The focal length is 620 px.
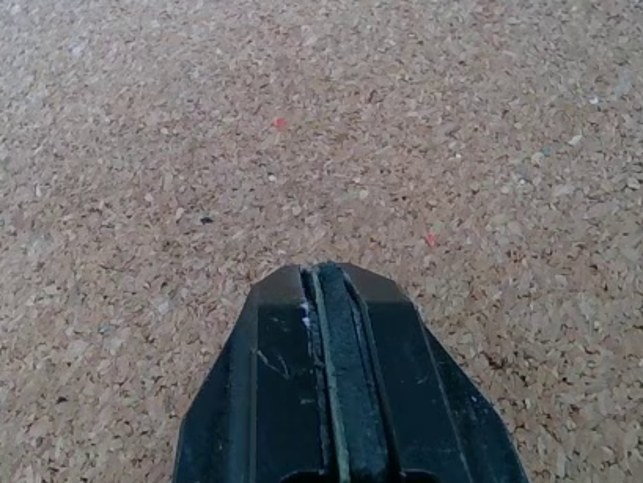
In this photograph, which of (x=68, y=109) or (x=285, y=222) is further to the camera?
(x=68, y=109)

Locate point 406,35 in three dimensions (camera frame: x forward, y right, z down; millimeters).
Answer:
(152, 20, -50)

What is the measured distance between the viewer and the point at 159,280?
0.378 ft

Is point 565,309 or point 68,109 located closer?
point 565,309

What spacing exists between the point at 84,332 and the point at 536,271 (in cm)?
8.1

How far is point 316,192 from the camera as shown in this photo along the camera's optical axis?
0.125 meters

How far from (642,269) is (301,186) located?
6.3 cm

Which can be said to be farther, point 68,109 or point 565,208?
point 68,109

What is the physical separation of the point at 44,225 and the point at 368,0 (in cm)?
9.8

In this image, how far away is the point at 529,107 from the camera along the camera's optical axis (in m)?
0.135

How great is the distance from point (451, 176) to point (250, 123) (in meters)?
0.046

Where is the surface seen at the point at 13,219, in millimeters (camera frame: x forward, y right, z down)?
(127, -66, -5)

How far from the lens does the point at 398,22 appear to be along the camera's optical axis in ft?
0.509

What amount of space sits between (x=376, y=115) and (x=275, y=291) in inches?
2.45

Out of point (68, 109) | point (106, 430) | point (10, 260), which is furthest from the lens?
point (68, 109)

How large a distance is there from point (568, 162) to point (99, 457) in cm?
10.1

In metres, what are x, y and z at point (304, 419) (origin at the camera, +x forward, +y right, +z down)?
(0.063, -0.002, 0.018)

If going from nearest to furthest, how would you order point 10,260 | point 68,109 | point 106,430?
point 106,430 < point 10,260 < point 68,109

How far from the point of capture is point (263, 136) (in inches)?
5.35

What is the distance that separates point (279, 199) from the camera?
0.410 ft

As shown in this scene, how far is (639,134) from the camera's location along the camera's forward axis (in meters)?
0.128

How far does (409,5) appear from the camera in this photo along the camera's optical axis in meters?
0.159

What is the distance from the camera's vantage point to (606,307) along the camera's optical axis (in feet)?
0.348
